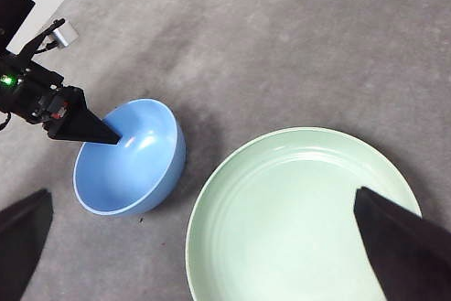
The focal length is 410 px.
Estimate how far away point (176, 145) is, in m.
0.414
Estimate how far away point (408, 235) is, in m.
0.093
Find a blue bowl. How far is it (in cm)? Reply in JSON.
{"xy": [123, 178], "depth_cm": 47.9}
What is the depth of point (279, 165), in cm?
39.7
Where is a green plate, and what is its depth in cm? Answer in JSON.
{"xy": [275, 254], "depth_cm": 35.9}
